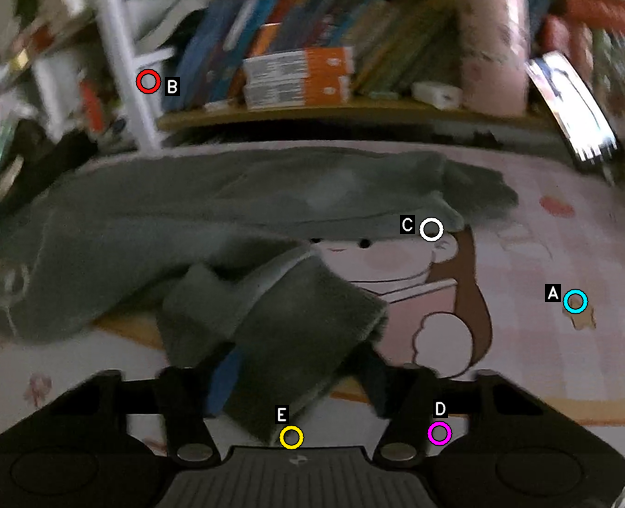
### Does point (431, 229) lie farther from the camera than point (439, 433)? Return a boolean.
true

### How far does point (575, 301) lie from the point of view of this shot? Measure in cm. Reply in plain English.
The camera is separated from point (575, 301) by 17.1 cm.

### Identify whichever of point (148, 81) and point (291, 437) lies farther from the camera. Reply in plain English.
Checking point (148, 81) against point (291, 437), the farther from the camera turns out to be point (148, 81).

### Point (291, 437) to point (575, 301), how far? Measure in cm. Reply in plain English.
Straight-line distance, point (291, 437) to point (575, 301): 18.6 cm.

